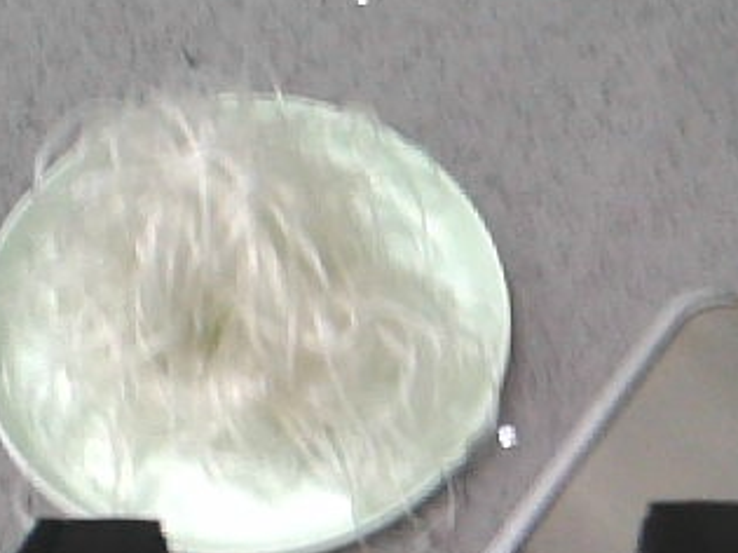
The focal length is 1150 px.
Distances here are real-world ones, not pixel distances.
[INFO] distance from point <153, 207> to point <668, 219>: 21 cm.
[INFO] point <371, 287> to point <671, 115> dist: 19 cm.
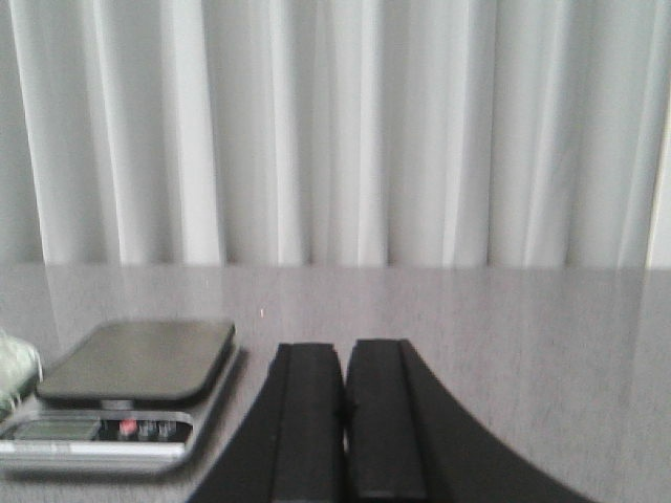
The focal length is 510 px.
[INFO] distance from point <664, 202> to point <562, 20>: 30 cm.
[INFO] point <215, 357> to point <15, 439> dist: 15 cm.
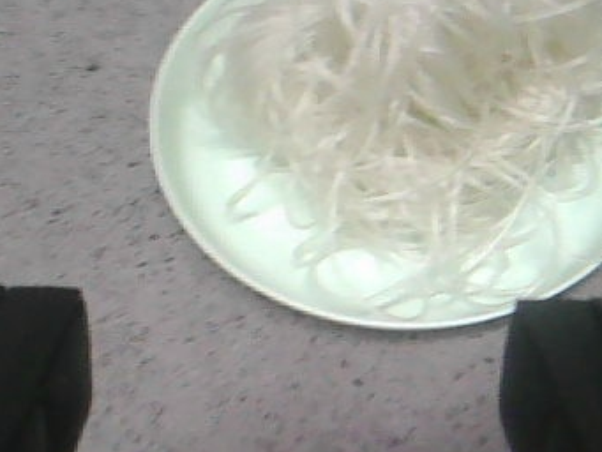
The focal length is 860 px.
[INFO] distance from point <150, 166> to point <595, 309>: 24 cm.
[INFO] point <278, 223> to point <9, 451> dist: 20 cm.
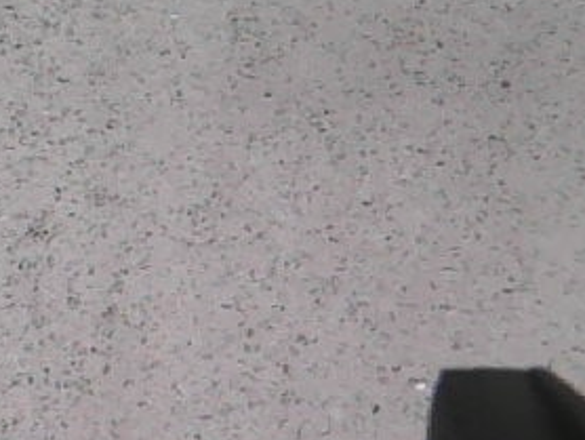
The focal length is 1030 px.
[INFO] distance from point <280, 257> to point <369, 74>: 8 cm.
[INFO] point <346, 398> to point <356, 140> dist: 9 cm.
